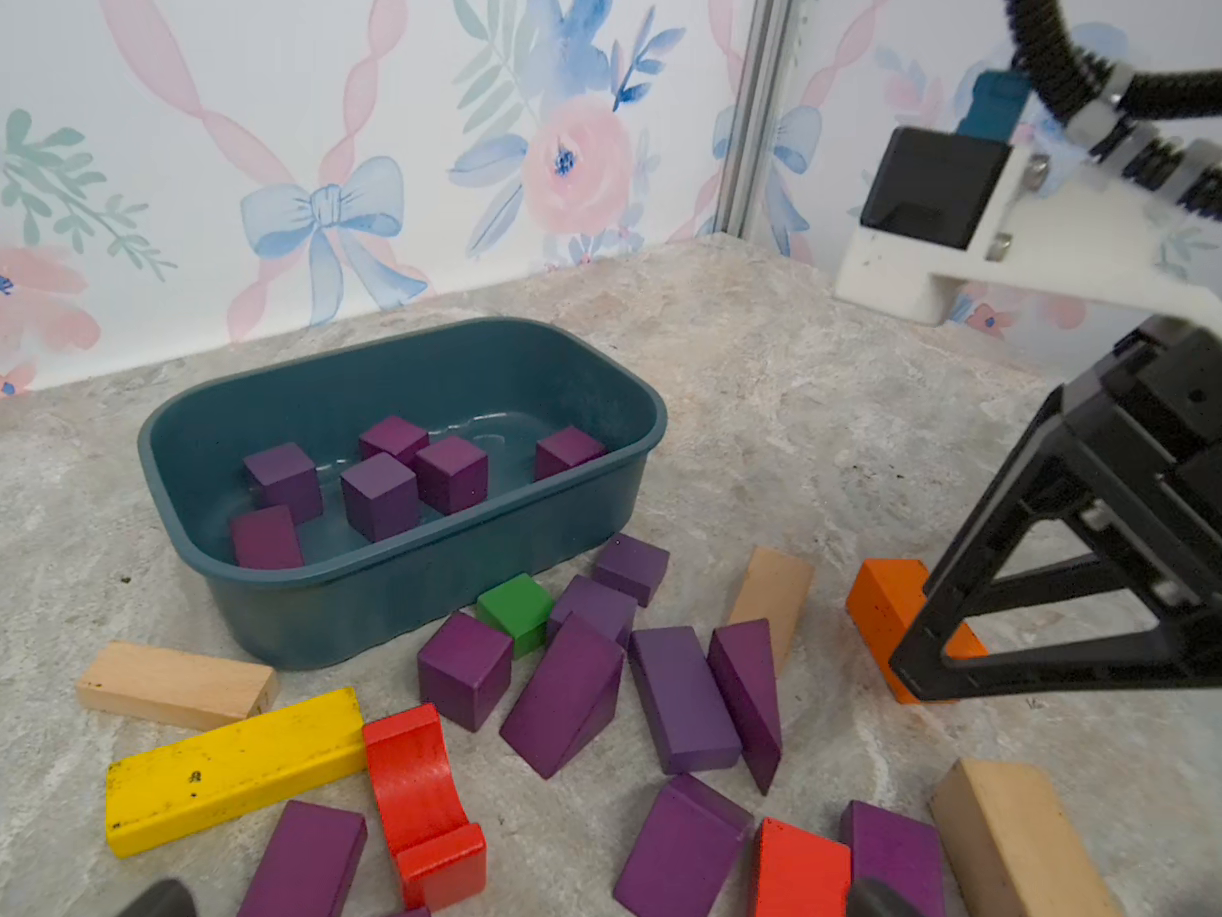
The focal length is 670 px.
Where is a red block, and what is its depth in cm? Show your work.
Position in the image: (439, 847)
Endpoints: (381, 822), (459, 798)
Apparent size = √((459 - 381)² + (822 - 798)²) = 82 px
Real size ≈ 2.8 cm
Distance from the camera = focal length · real size / apparent size = 670 · 2.8 / 82 = 22.9 cm
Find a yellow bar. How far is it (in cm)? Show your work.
Position in the image: (206, 780)
Endpoints: (218, 729), (246, 812)
Apparent size = √((246 - 218)² + (812 - 729)²) = 88 px
Real size ≈ 3.1 cm
Distance from the camera = focal length · real size / apparent size = 670 · 3.1 / 88 = 23.6 cm
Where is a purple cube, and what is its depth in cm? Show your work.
Position in the image: (286, 480)
Endpoints: (273, 447), (298, 523)
Apparent size = √((298 - 273)² + (523 - 447)²) = 80 px
Real size ≈ 4.0 cm
Distance from the camera = focal length · real size / apparent size = 670 · 4.0 / 80 = 33.5 cm
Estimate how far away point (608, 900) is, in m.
0.229
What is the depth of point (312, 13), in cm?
48.9
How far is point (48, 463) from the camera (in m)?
0.403
